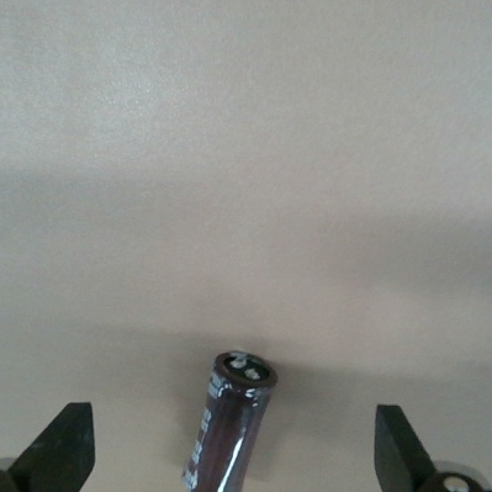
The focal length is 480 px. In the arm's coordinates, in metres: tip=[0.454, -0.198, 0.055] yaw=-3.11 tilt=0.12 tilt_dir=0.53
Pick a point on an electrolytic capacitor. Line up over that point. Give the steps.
Electrolytic capacitor: pixel (227, 428)
Spot straight below the gripper: (248, 384)
Offset right in the picture: about -0.010 m
Offset up in the picture: about -0.020 m
Picture right, in the arm's axes = (cos(yaw), sin(yaw)) = (cos(-3.11), sin(-3.11)) = (-1.000, -0.032)
Picture up, in the arm's axes = (-sin(yaw), cos(yaw)) = (0.032, -1.000)
Move = offset right * picture right + offset up * picture up = -0.010 * (-1.000, -0.032) + (-0.020) * (0.032, -1.000) = (0.009, 0.020) m
Target = tip + move = (0.454, -0.198) + (0.009, 0.020) = (0.463, -0.178) m
Length of the move = sqrt(0.009^2 + 0.020^2) = 0.022 m
Lined up before the move (within 0.02 m)? 0.022 >= 0.02, so no
